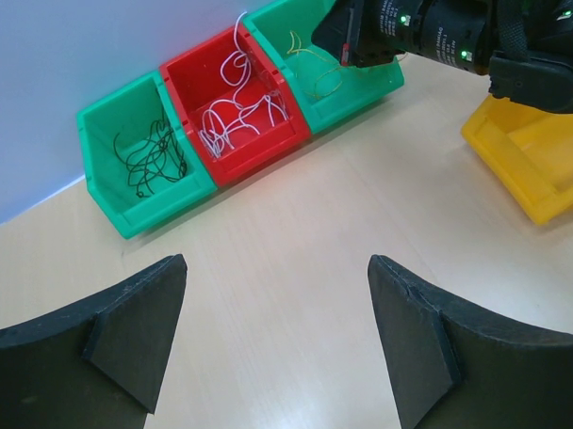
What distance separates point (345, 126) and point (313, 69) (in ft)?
0.37

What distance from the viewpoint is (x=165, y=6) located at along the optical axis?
42.3cm

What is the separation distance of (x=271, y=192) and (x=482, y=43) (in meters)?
0.25

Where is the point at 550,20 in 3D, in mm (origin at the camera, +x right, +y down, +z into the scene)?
(161, -119, 223)

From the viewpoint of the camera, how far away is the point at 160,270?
0.12 metres

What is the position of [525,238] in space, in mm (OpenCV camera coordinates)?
(212, 21, 321)

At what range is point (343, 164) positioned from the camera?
41.4cm

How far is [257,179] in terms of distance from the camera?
0.44m

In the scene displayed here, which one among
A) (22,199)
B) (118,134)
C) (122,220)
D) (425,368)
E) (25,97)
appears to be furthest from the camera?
(22,199)

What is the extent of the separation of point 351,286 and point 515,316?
137 mm

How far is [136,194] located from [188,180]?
97mm

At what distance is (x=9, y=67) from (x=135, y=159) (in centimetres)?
16.2

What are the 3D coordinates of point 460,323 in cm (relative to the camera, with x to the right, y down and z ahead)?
(3.7, 2.3, 7.7)

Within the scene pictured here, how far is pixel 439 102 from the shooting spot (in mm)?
418

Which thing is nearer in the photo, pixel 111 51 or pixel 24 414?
pixel 24 414

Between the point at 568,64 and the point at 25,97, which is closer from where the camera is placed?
the point at 568,64

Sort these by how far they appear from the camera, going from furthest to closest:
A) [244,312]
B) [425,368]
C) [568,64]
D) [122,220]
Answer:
[122,220] > [244,312] > [568,64] > [425,368]

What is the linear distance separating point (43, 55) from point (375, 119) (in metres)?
0.38

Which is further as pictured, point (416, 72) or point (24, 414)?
point (416, 72)

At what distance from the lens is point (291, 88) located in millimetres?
393

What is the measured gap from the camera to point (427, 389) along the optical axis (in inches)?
3.44

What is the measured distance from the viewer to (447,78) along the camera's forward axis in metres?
0.43

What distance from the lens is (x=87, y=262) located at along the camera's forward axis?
44.9 cm
